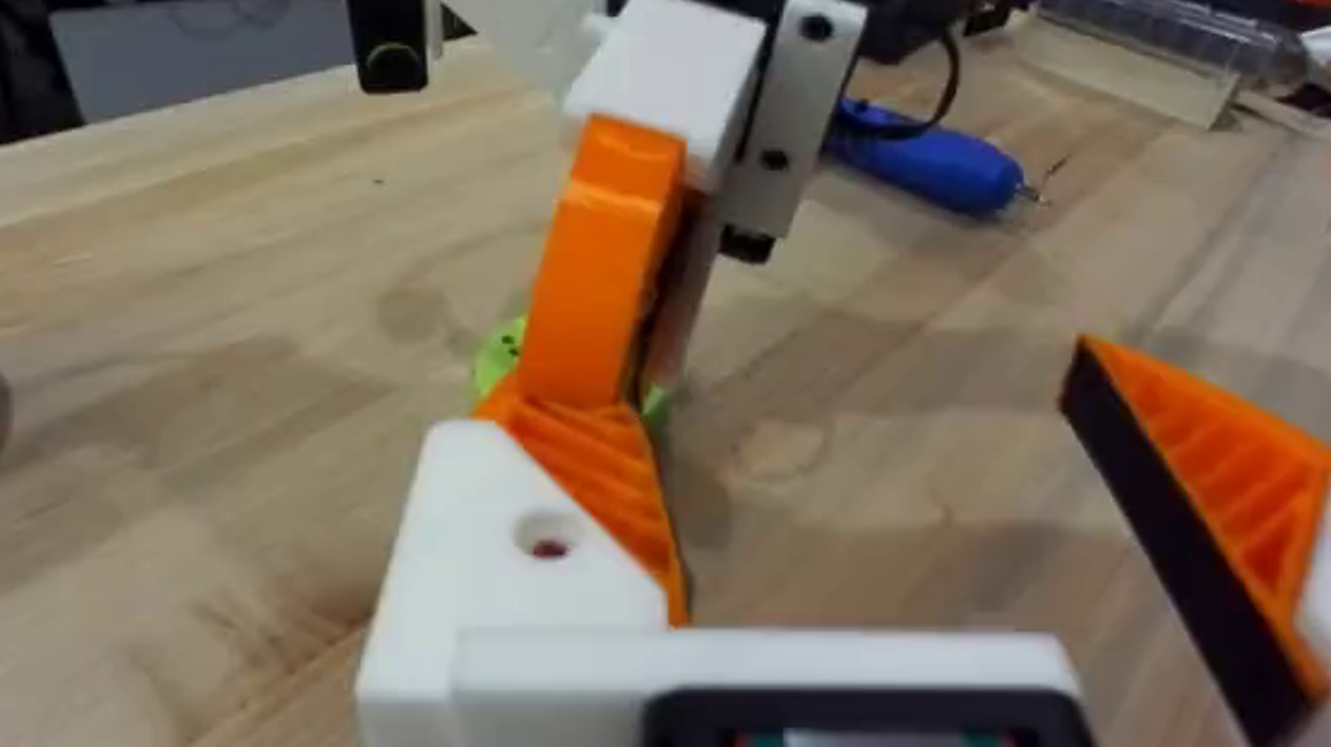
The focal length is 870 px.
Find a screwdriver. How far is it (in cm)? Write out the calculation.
Position in the image: (933, 159)
Endpoints: (927, 197), (949, 131)
Apparent size = sqrt((949 - 927)^2 + (197 - 131)^2) = 70 px
Real size: about 4.5 cm
Distance from the camera = focal length * real size / apparent size = 870 * 4.5 / 70 = 55.9 cm
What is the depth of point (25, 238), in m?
0.45
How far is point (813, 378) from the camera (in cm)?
44.0
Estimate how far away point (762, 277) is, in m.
0.50
